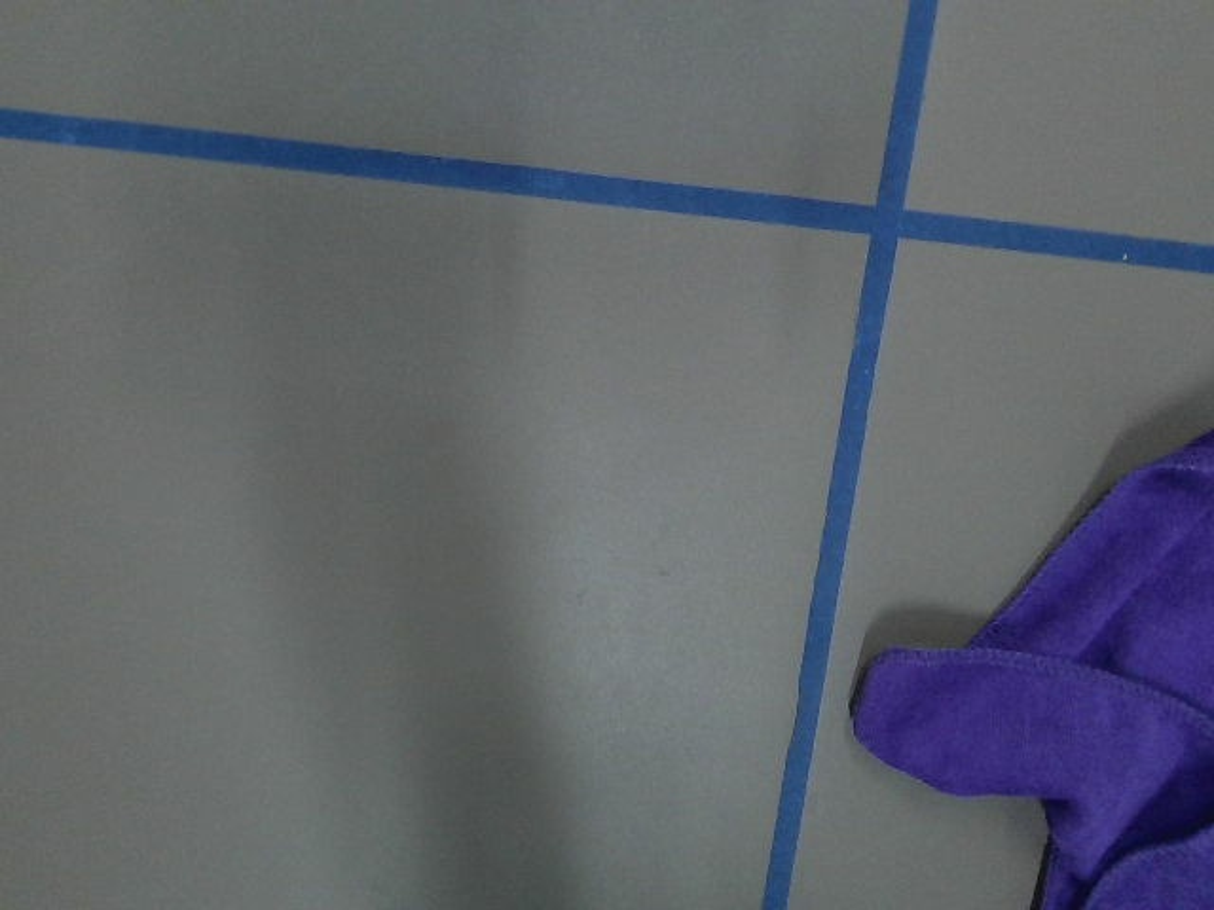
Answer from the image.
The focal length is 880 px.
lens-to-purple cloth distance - 326 millimeters
